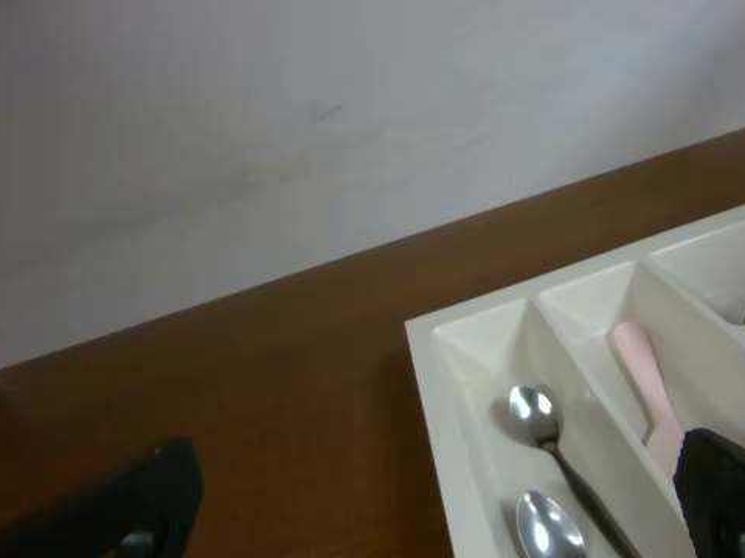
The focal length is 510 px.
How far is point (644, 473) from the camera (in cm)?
22.2
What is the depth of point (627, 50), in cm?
56.2
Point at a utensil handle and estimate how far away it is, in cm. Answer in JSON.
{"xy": [581, 487], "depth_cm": 27.2}
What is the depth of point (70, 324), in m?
0.611
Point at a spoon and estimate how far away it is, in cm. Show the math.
Pixel: (550, 533)
Edges: (517, 523), (575, 523)
Apparent size = 575 - 517 = 58 px
Actual size ≈ 2.8 cm
Depth = focal length · actual size / apparent size = 510 · 2.8 / 58 = 24.6 cm
